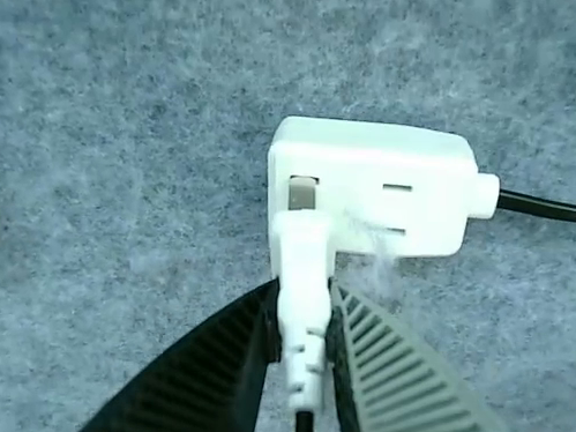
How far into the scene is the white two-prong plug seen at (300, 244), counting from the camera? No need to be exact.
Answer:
about 12 cm
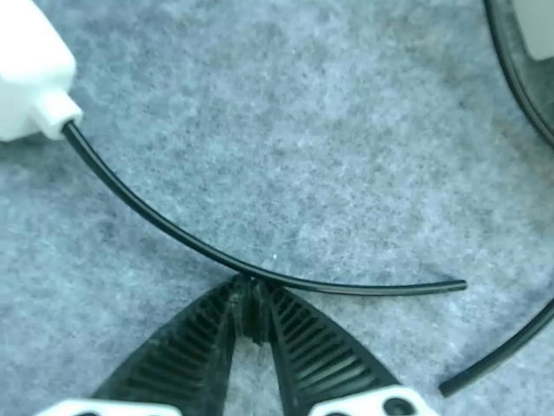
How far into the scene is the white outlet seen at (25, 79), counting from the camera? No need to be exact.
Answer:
about 10 cm
